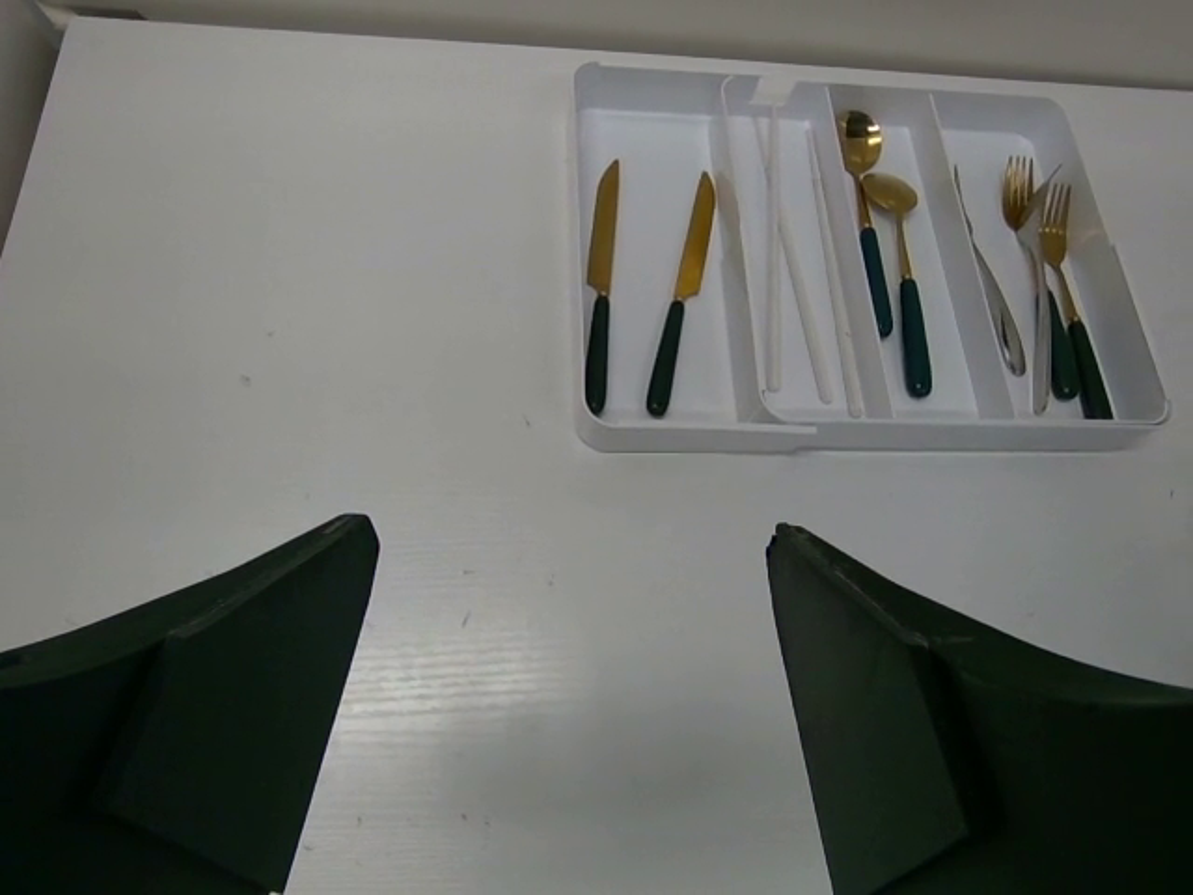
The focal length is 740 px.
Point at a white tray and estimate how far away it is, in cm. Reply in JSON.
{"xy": [673, 125], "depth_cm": 53.0}
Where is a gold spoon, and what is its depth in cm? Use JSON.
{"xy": [891, 194], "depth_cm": 51.6}
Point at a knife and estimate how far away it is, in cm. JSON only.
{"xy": [690, 278], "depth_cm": 48.1}
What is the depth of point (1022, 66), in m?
0.587
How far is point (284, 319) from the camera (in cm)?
44.7
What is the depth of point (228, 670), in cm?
9.3
